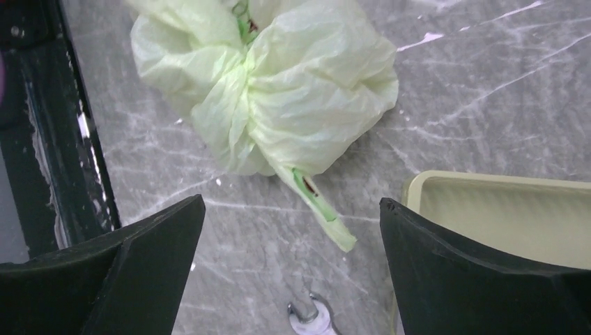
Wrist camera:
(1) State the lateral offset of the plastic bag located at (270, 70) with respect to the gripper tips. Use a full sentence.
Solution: Compared with the fingertips, the plastic bag located at (270, 70) sits off to the side by 1.9 cm to the left.
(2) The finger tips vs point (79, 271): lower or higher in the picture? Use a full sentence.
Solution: In the picture, the finger tips appear higher than point (79, 271).
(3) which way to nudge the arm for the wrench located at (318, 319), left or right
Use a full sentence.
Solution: The wrench located at (318, 319) is positioned to the gripper's right.
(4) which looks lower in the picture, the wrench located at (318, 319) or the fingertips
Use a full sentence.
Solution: The wrench located at (318, 319) is lower in the picture.
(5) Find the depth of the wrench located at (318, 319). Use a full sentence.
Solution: The wrench located at (318, 319) appears at a camera distance of 34.3 cm.
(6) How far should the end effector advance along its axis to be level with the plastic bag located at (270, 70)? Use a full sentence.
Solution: Along the tool axis, the plastic bag located at (270, 70) sits beyond the tool tip by 13.2 cm.
